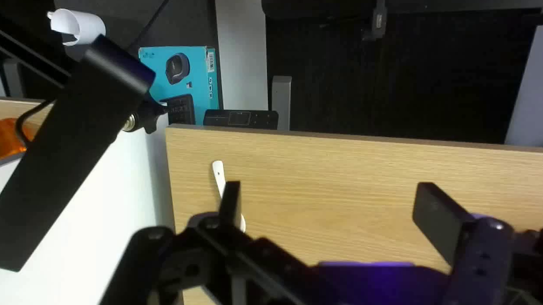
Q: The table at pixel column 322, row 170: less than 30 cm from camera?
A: no
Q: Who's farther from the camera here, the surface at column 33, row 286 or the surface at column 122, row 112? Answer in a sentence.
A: Ranking the surface at column 33, row 286 and the surface at column 122, row 112 by depth, the farther comes out as the surface at column 33, row 286.
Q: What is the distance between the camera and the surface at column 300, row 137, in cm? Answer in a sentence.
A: The surface at column 300, row 137 lies at roughly 50.8 cm from the camera.
